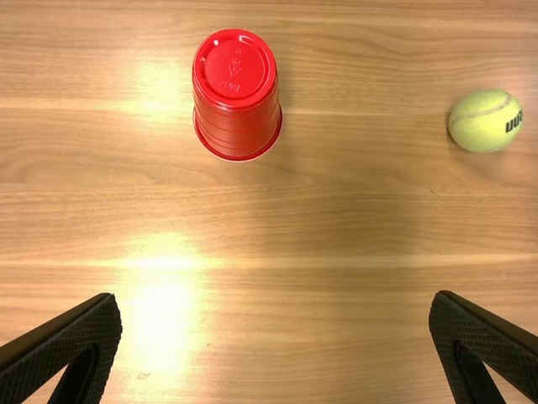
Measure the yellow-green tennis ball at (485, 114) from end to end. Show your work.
Real span ~ 6.2 cm
Edge pixels: (485, 90), (485, 152)
Span in the image = 152 - 90 = 62 px
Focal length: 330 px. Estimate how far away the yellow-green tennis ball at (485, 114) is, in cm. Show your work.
Depth = focal length * real span / span in the image = 330 * 6.2 / 62 = 33.0 cm
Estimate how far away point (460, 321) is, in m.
0.07
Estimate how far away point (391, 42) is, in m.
0.38
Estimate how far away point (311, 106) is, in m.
0.36
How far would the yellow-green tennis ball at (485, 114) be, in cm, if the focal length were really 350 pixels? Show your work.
Depth = focal length * real span / span in the image = 350 * 6.2 / 62 = 35.0 cm
